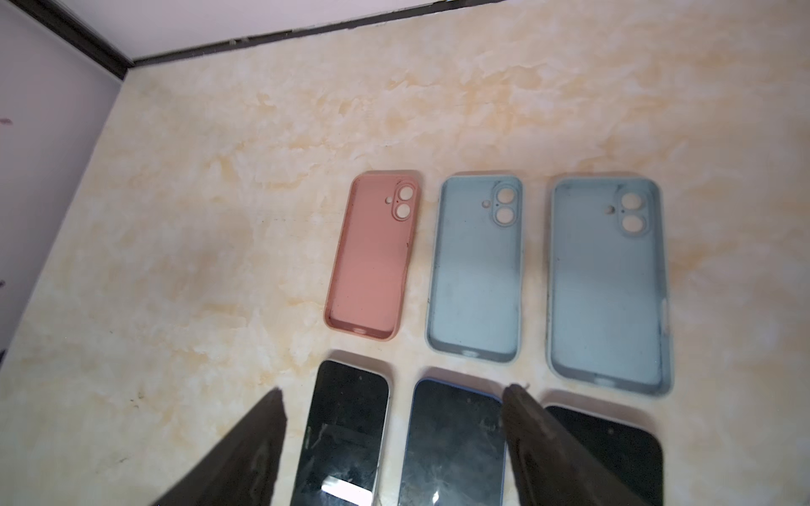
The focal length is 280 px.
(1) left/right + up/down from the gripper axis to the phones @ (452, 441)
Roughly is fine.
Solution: Right: 42 mm, down: 133 mm.
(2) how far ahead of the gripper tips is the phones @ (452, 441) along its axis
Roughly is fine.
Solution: Approximately 67 mm.
